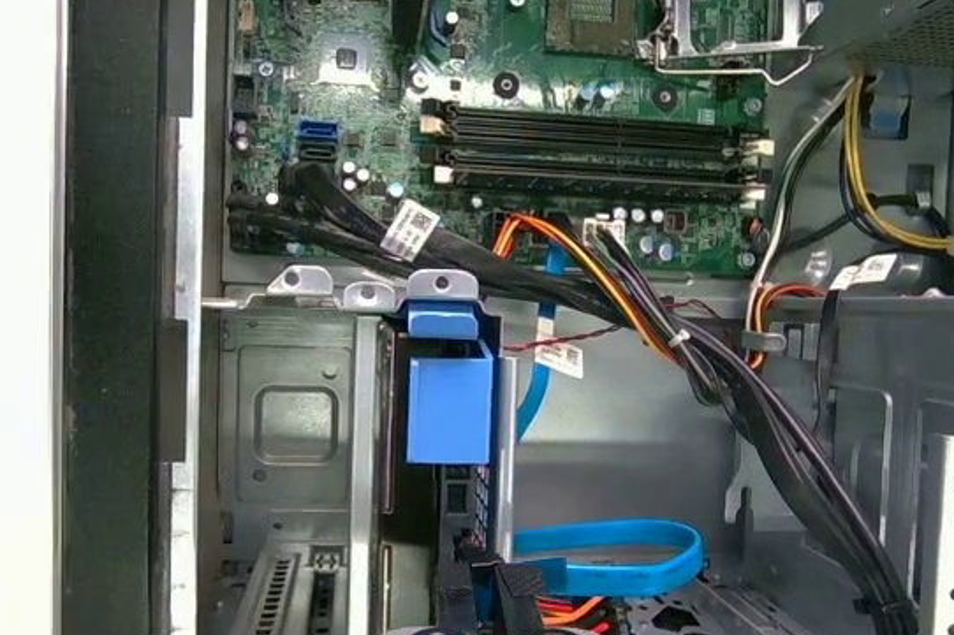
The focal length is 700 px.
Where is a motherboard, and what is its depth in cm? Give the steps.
Location: (449, 50)
Edges: (232, 75), (765, 86)
Apparent size = sqrt((765 - 232)^2 + (86 - 75)^2) = 533 px
Physical size: about 24.5 cm
Depth = focal length * physical size / apparent size = 700 * 24.5 / 533 = 32.2 cm
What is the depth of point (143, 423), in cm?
14.9
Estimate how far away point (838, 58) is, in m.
0.30
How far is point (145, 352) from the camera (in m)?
0.15
